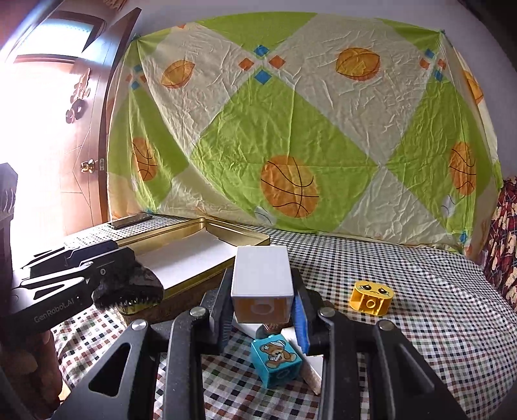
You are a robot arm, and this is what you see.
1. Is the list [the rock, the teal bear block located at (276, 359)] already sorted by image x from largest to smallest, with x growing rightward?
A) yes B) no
B
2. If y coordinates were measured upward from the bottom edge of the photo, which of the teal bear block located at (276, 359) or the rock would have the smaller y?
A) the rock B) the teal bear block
B
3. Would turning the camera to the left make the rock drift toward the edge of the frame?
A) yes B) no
B
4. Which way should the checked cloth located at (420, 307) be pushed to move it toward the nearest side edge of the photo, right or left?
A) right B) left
A
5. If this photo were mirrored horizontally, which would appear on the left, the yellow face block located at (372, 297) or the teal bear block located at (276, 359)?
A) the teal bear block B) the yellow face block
B
